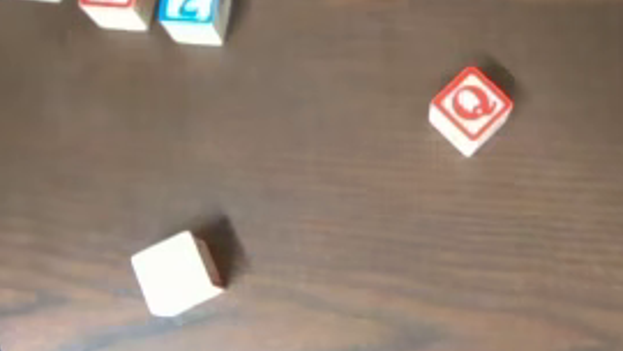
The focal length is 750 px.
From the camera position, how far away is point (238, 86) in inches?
16.36

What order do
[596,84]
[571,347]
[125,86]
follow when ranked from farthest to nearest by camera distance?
[125,86]
[596,84]
[571,347]

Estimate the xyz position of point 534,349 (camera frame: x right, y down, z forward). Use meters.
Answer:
(0.110, 0.085, 0.369)

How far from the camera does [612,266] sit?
0.37 meters

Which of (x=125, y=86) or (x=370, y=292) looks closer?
(x=370, y=292)

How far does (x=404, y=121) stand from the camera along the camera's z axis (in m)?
0.40

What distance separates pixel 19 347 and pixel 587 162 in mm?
307

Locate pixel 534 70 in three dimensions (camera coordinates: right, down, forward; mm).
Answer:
(121, -57, 397)

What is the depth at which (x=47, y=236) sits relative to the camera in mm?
411

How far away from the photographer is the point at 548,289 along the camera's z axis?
374mm

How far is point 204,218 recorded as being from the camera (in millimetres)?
403

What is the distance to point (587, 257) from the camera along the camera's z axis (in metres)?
0.37

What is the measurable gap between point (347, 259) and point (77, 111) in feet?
0.56

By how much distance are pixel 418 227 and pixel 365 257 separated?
0.03 metres

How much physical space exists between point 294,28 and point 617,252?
209mm

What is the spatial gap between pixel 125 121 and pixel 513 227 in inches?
8.52

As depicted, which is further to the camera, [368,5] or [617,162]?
[368,5]

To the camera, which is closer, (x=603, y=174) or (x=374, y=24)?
(x=603, y=174)

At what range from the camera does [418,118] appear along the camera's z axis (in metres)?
0.40

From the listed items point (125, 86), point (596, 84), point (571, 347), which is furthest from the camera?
point (125, 86)

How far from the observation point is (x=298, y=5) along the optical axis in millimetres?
421

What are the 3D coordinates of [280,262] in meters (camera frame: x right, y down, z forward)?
(-0.015, 0.044, 0.393)

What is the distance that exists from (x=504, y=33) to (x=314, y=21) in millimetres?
106
